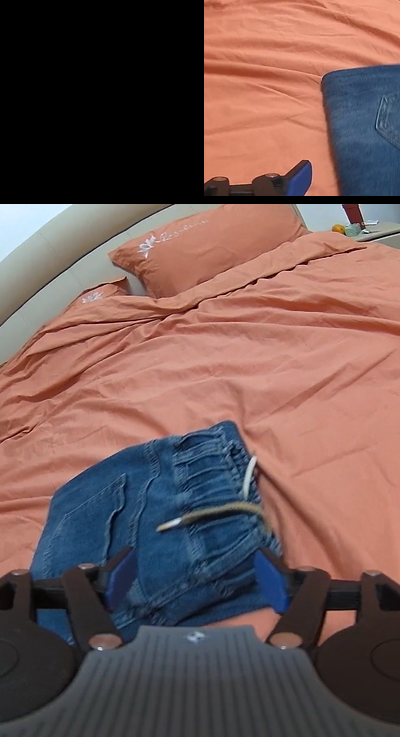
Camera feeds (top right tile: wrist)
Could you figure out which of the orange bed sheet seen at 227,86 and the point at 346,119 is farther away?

That would be the orange bed sheet seen at 227,86.

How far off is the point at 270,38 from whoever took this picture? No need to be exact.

I'd estimate 48 cm.

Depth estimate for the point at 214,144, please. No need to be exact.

Close to 32 cm.

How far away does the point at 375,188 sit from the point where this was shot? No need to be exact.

Maybe 24 cm.

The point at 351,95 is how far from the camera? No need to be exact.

The point at 351,95 sits about 36 cm away.

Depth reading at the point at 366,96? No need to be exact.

Maybe 35 cm.

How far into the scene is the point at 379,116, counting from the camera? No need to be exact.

I'd estimate 31 cm.

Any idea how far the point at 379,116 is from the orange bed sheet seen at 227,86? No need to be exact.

Best guess: 25 cm.

